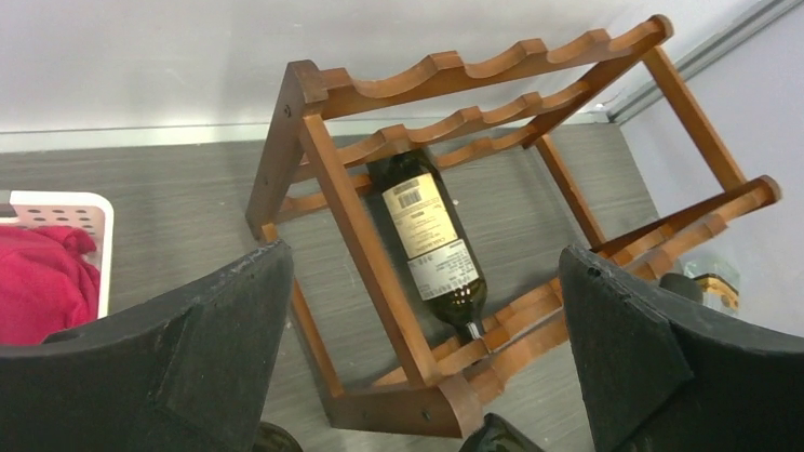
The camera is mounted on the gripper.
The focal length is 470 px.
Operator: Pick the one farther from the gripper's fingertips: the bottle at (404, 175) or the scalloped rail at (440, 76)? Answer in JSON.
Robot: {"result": "bottle"}
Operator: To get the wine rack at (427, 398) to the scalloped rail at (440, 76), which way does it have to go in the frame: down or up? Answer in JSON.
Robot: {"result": "up"}
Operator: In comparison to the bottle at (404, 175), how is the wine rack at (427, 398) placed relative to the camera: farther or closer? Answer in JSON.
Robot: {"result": "closer"}
